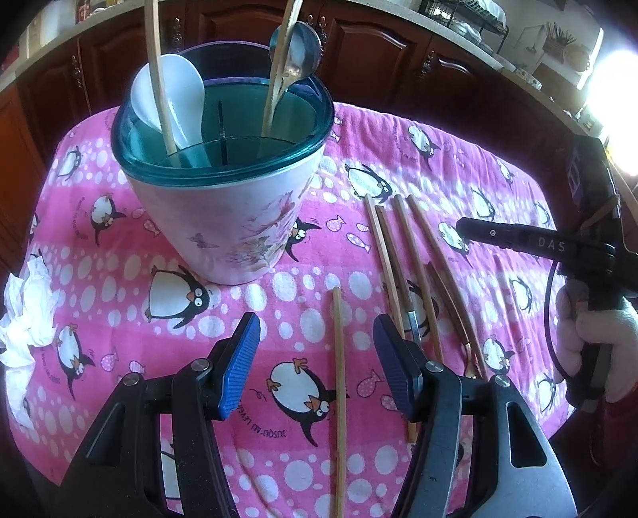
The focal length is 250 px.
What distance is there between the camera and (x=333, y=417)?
140 mm

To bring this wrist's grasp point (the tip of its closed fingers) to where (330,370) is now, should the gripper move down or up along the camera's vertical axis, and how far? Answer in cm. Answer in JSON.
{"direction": "down", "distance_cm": 4.1}

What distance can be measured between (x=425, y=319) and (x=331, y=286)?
8.8 cm

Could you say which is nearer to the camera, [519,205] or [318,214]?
[318,214]

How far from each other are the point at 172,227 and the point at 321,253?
0.414 feet

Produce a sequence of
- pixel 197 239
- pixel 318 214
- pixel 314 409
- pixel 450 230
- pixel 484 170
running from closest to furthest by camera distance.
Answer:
pixel 197 239, pixel 314 409, pixel 318 214, pixel 450 230, pixel 484 170

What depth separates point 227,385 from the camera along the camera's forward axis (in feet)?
0.236

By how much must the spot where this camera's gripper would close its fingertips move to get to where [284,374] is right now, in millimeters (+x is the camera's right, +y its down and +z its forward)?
(-20, 41, 20)

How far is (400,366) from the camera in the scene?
80 mm

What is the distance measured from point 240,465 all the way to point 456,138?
1.471 ft

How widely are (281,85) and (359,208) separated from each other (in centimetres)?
15.0

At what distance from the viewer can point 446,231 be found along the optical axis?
25.6 centimetres

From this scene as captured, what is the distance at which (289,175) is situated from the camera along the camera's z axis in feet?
0.325

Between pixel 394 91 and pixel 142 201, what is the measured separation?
0.955 m

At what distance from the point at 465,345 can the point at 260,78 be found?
27.3cm

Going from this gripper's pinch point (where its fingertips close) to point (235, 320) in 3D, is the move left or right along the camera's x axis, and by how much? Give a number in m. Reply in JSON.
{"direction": "left", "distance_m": 0.056}

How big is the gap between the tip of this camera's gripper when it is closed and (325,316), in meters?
0.049

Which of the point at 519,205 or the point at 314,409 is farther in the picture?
the point at 519,205

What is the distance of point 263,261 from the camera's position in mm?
164

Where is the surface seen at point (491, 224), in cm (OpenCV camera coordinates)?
(14.6, -3.0, 16.4)

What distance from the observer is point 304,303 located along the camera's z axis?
7.15 inches

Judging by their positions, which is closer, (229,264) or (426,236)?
(229,264)

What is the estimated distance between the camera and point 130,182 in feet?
0.271

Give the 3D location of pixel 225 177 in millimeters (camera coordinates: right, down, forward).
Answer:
(-33, -30, 82)

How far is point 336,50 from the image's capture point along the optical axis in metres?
0.571

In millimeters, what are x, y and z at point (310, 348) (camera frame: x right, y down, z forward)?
(-3, 61, 164)

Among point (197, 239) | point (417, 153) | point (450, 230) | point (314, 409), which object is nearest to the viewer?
point (197, 239)
